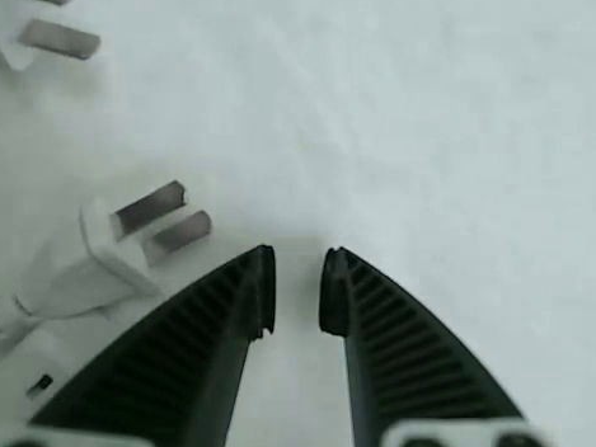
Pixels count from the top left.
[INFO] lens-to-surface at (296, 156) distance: 14 centimetres
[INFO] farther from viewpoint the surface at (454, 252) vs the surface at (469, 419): the surface at (454, 252)
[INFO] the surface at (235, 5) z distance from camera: 13 centimetres
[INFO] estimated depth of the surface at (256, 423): 15 centimetres
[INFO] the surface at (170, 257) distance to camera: 14 centimetres
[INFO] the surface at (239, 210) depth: 14 centimetres
